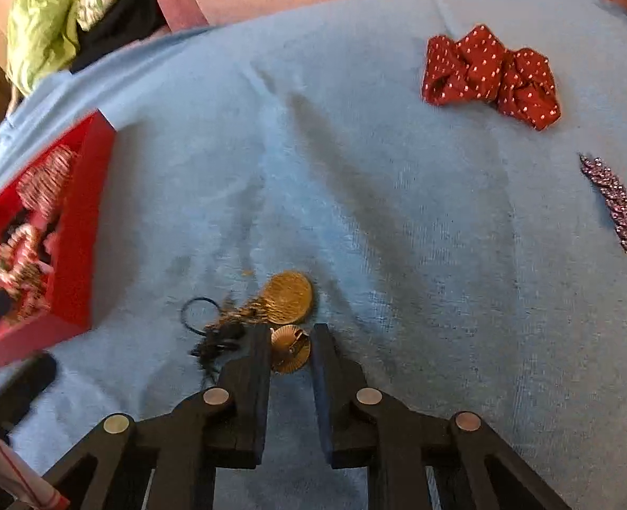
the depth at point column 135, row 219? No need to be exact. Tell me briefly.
Depth: 20 centimeters.

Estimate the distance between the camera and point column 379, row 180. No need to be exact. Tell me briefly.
About 16 centimeters.

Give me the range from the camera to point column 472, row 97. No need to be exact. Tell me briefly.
Close to 15 centimeters.

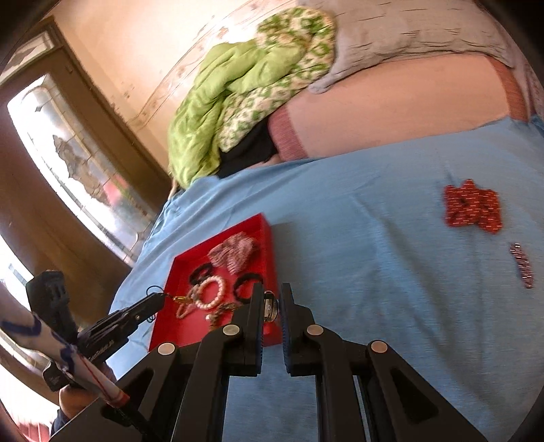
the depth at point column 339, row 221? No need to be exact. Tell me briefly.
Depth: 31 centimeters.

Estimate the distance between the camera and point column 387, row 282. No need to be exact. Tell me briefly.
About 21 centimeters.

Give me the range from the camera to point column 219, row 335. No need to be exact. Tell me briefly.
Close to 7 centimeters.

